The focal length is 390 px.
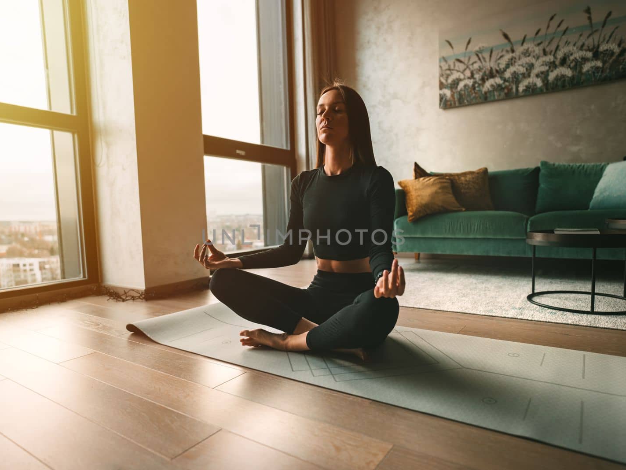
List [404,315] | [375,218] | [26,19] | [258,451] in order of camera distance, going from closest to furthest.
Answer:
[258,451], [375,218], [404,315], [26,19]

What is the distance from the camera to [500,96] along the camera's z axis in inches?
148

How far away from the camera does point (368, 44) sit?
4.42 m

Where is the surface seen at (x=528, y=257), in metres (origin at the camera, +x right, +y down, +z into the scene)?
(1.84, 0.19, 3.41)

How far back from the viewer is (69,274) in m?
2.55

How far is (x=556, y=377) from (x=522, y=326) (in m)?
0.59

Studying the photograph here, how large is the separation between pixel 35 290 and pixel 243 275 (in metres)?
1.70

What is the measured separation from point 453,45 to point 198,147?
2812mm

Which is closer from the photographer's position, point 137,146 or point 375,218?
point 375,218

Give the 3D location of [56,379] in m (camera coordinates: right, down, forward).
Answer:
(-0.81, 0.46, 1.21)

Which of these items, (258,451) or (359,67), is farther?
(359,67)

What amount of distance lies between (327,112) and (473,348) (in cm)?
98

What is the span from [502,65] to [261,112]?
2.38 meters

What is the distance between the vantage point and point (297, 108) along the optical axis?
14.5 feet

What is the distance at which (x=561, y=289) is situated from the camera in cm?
241

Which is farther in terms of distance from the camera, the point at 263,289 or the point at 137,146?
the point at 137,146

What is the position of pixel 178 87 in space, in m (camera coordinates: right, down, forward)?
(-0.92, -1.01, 2.65)

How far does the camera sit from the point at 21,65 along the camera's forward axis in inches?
90.9

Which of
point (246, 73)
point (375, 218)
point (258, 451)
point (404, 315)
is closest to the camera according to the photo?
point (258, 451)

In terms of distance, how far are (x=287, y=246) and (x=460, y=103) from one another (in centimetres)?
319

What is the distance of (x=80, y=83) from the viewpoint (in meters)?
2.56

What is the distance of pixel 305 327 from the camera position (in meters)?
1.42

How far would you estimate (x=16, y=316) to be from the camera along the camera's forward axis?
2038mm
